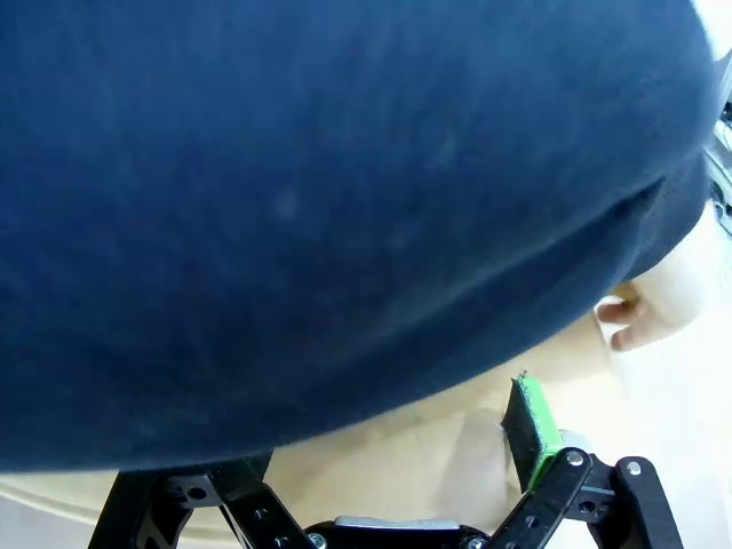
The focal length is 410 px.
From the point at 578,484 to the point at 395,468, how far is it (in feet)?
0.275

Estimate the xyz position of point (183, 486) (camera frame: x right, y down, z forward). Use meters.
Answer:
(-0.049, 0.049, 0.091)

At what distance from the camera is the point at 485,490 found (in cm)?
15.6

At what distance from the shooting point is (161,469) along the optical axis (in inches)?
3.54

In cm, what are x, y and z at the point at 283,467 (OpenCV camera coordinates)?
(-3.6, 6.7, 14.9)

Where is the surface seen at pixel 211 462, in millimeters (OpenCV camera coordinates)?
(-41, 42, 93)

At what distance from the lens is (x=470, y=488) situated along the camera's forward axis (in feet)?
0.511

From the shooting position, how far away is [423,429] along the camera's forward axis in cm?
16.7

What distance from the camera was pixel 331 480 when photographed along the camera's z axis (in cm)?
15.0

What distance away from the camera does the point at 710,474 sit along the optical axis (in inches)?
7.78

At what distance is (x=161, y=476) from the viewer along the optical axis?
8.8cm

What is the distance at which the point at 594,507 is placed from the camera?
0.303ft

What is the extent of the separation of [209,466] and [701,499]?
0.293 m

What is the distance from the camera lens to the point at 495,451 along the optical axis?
16.5 centimetres
